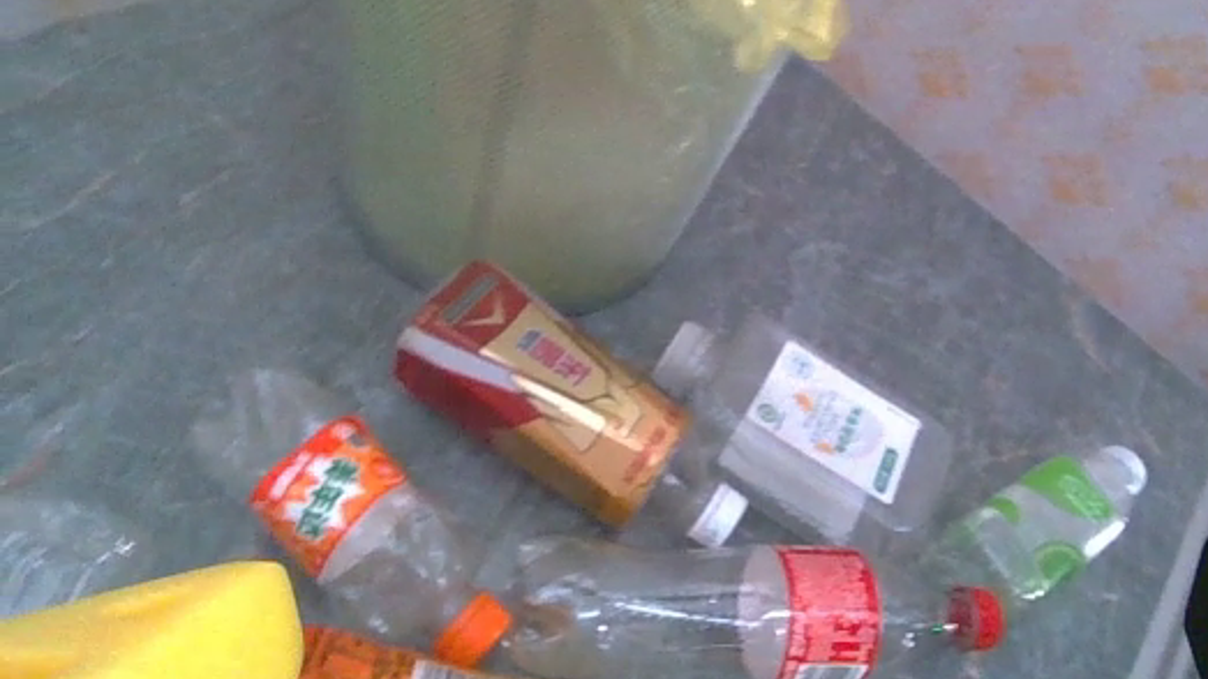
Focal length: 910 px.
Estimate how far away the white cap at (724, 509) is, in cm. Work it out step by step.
True size ~ 2.9 cm
Opposite edges: (703, 543), (736, 491)
Size in pixels = sqrt((736 - 703)**2 + (543 - 491)**2) = 62 px
Distance from the camera = focal length * true size / size in pixels = 910 * 2.9 / 62 = 42.6 cm
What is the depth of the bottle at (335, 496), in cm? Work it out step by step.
True size ~ 15.3 cm
Opposite edges: (231, 392), (489, 650)
Size in pixels = sqrt((489 - 231)**2 + (650 - 392)**2) = 365 px
Distance from the camera = focal length * true size / size in pixels = 910 * 15.3 / 365 = 38.1 cm
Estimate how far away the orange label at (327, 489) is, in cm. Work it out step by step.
True size ~ 3.9 cm
Opposite edges: (291, 453), (356, 518)
Size in pixels = sqrt((356 - 291)**2 + (518 - 453)**2) = 92 px
Distance from the camera = focal length * true size / size in pixels = 910 * 3.9 / 92 = 38.6 cm
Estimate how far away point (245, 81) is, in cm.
55.4
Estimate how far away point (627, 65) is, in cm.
36.8
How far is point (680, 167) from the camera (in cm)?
44.9
